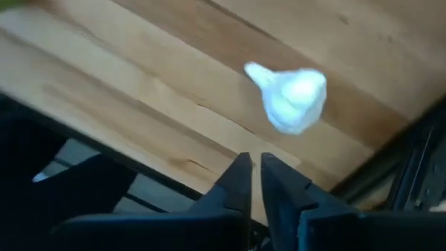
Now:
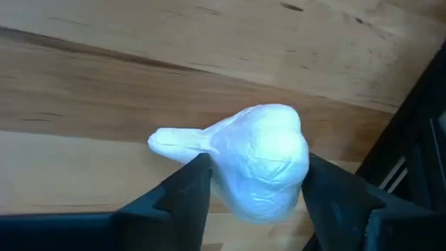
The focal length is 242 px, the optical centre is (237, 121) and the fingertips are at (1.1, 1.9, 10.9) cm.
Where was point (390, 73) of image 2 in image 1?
[412, 85]
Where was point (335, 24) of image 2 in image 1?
[370, 38]
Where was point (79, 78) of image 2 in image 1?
[222, 26]
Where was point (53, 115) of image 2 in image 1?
[199, 38]
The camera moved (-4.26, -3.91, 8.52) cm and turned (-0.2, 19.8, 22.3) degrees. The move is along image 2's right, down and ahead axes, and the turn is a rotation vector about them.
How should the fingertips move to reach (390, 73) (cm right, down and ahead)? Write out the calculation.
Match in image 1: (412, 85)
Lens distortion: small
Corrected for the turn = (412, 85) rotated by (0.2, -19.8, -22.3) degrees = (287, 50)
Disparity in x = 287 - 390 = -103 px
Pixels from centre = 287 - 237 = 50 px
Depth = (focal length * move right - pixels from centre * move ahead) / disparity = (242 * (-4.26) - 50 * 8.52) / (-103) = (-1030.92 - 426) / (-103) = -1456.92 / (-103) = 14.1 cm
Right of the camera = (x - centre x) * depth / focal length = (390 - 237) * 14.1 / 242 = 8.9 cm
Down from the camera = (y - centre y) * depth / focal length = (73 - 121) * 14.1 / 242 = -2.8 cm
From the fingertips = (right, down, depth) - fingertips = (8.9, -2.8, 14.1) - (1.1, 1.9, 10.9) = (7.8, -4.7, 3.2) cm
Between the fingers? no
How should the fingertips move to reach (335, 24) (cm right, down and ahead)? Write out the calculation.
Match in image 1: (370, 38)
Lens distortion: small
Corrected for the turn = (370, 38) rotated by (0.2, -19.8, -22.3) degrees = (241, 20)
Disparity in x = 241 - 335 = -94 px
Pixels from centre = 241 - 237 = 4 px
Depth = (focal length * move right - pixels from centre * move ahead) / disparity = (242 * (-4.26) - 4 * 8.52) / (-94) = (-1030.92 - 34.08) / (-94) = -1065 / (-94) = 11.3 cm
Right of the camera = (x - centre x) * depth / focal length = (335 - 237) * 11.3 / 242 = 4.6 cm
Down from the camera = (y - centre y) * depth / focal length = (24 - 121) * 11.3 / 242 = -4.5 cm
From the fingertips = (right, down, depth) - fingertips = (4.6, -4.5, 11.3) - (1.1, 1.9, 10.9) = (3.5, -6.4, 0.4) cm
Between the fingers? no
